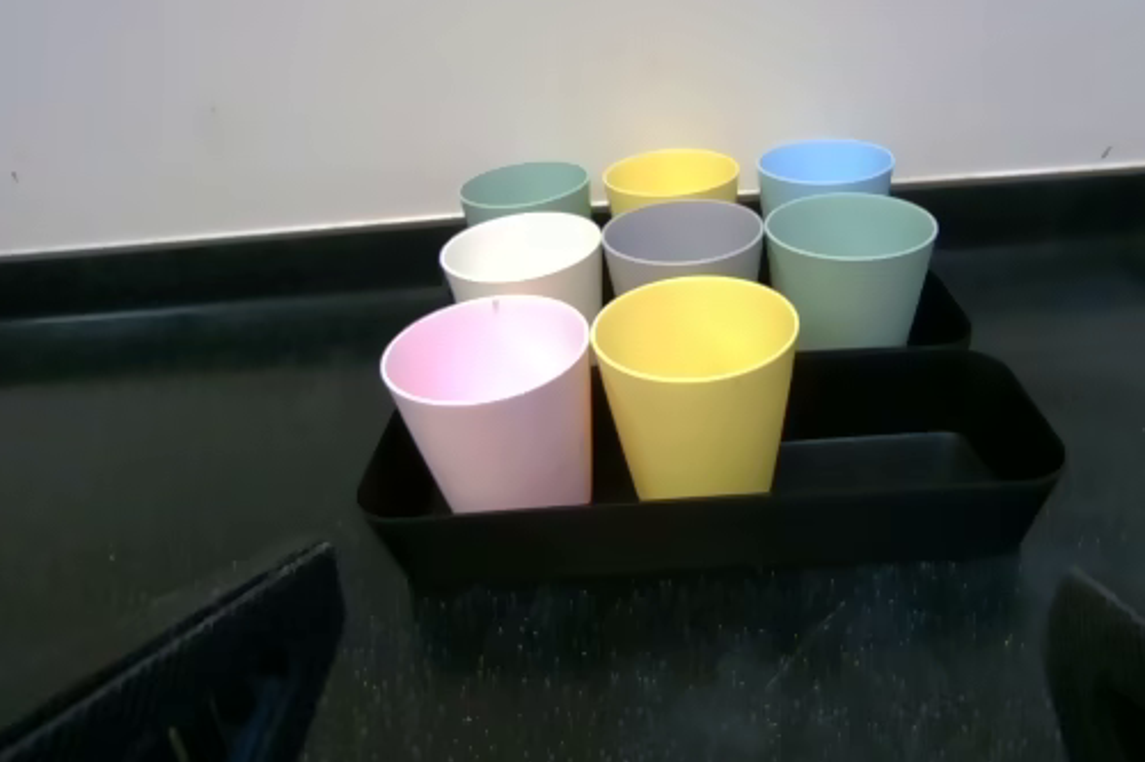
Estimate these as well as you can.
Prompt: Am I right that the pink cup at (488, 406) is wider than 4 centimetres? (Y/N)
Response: Y

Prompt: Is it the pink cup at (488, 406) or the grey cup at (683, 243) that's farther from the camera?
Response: the grey cup

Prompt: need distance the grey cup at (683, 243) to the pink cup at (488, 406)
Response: about 17.2 centimetres

